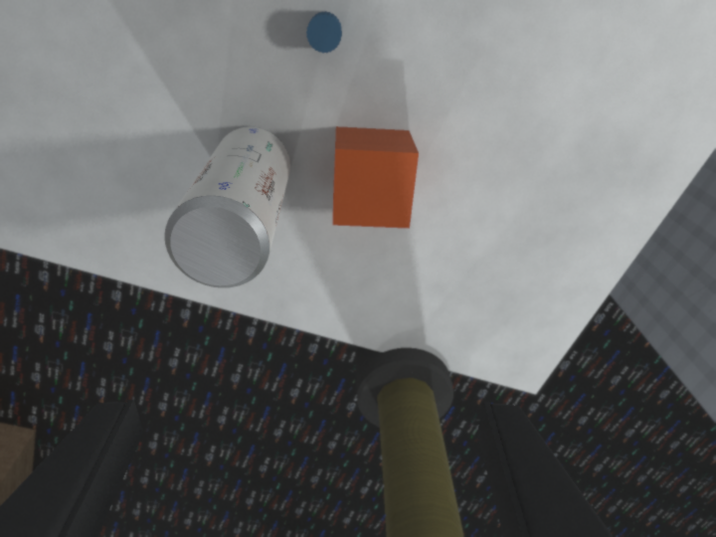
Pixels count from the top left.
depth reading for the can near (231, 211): 24.9 cm
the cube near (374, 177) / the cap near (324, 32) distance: 9.2 cm
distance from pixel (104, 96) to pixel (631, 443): 206.4 cm
